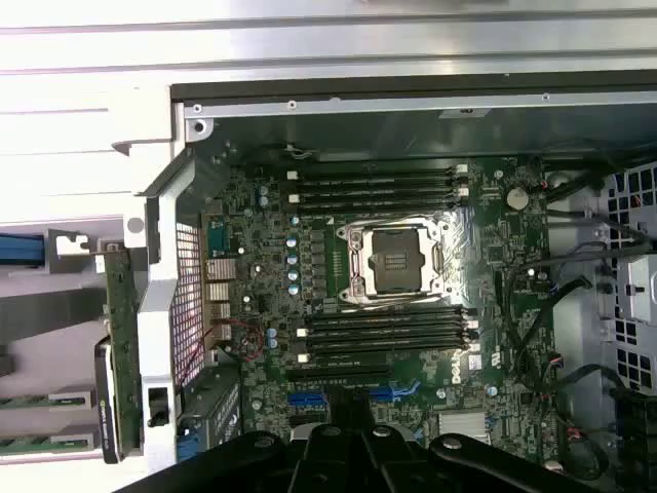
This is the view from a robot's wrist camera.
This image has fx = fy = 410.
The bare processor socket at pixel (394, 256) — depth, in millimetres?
359 millimetres.

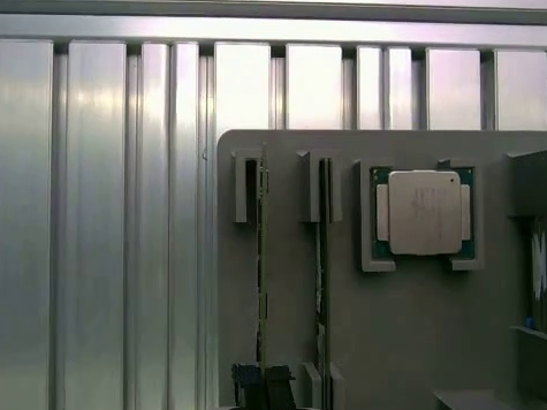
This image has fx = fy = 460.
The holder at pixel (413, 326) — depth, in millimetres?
248 millimetres.

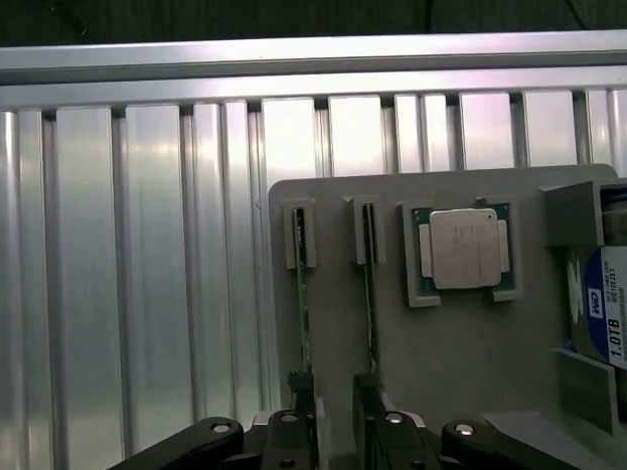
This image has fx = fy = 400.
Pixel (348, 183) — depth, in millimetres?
229 millimetres.

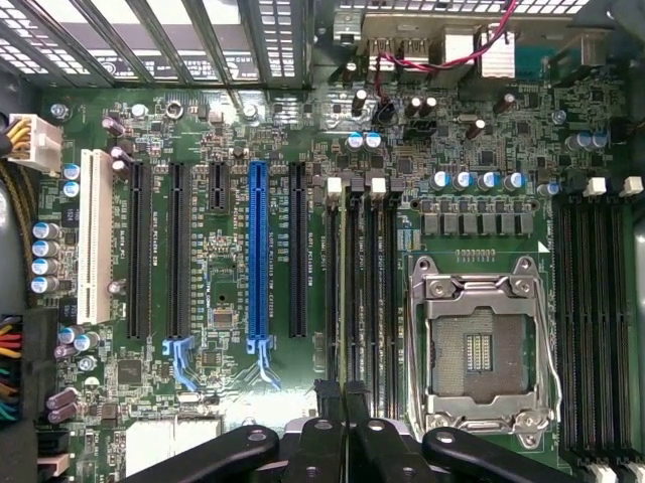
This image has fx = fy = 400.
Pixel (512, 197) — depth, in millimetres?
218 millimetres.

